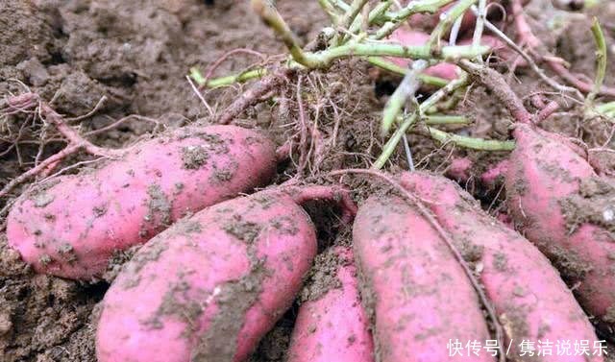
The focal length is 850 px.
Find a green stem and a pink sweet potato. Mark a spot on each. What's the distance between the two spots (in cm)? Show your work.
Green stem: pixel (389, 52), depth ≈ 46.8 cm
Pink sweet potato: pixel (134, 197), depth ≈ 50.8 cm
Difference across the image ≈ 16.8 cm
Depth difference = 50.8 - 46.8 = 4.0 cm
Straight-line distance = sqrt(difference across the image^2 + depth difference^2) = sqrt(16.8^2 + 4.0^2) = 17.3 cm
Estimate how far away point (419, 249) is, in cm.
46.5
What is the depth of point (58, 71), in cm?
63.7
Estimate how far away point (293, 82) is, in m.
0.537
